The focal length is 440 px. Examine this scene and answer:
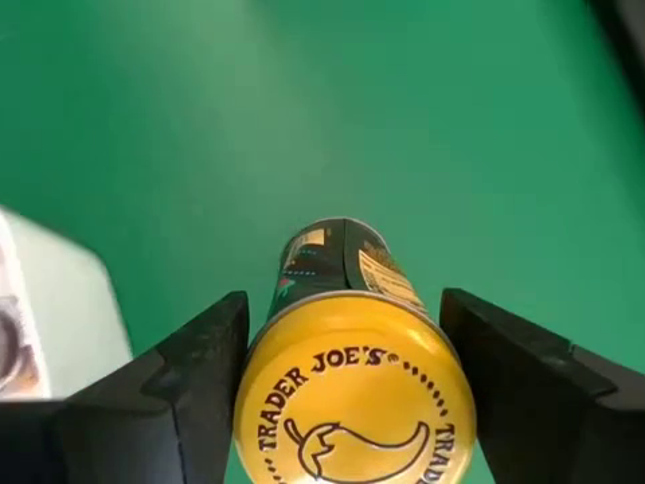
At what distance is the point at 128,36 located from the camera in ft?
0.714

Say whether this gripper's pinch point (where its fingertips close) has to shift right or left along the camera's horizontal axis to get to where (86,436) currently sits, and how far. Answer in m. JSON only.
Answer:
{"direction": "left", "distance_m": 0.026}

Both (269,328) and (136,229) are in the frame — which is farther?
(136,229)

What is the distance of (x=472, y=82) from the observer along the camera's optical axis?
22.6 cm

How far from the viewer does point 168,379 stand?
0.062 m

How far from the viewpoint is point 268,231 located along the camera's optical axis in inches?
8.26

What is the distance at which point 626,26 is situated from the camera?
224 millimetres

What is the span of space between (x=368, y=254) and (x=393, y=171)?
108 mm

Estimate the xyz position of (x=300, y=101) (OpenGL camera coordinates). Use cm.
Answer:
(-1.2, 7.1, -21.9)

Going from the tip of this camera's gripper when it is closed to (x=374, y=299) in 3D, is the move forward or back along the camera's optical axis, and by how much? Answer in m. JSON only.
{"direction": "back", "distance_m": 0.027}

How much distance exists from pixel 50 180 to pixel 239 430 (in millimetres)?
188

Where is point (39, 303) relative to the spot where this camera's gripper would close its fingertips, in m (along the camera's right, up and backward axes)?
(-0.089, -0.001, -0.015)

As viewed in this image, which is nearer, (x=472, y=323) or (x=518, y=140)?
(x=472, y=323)

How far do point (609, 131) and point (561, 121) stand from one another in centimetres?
2.5

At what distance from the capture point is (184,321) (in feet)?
0.662

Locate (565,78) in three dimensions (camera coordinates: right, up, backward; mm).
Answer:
(125, 84, -230)

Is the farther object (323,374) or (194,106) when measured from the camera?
(194,106)

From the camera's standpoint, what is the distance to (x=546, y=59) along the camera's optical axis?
9.06 inches

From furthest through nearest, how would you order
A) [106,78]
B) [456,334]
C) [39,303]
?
[106,78] > [39,303] > [456,334]

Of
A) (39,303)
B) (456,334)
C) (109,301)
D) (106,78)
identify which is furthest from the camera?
(106,78)

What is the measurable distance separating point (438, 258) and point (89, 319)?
0.155m

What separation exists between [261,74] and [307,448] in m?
0.190

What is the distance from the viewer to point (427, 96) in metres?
0.224

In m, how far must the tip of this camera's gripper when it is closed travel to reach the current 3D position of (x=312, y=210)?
0.109

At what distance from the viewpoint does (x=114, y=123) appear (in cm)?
21.2

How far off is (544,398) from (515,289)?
15.7cm

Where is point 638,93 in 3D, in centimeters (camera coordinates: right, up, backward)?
(16.0, 7.5, -22.7)
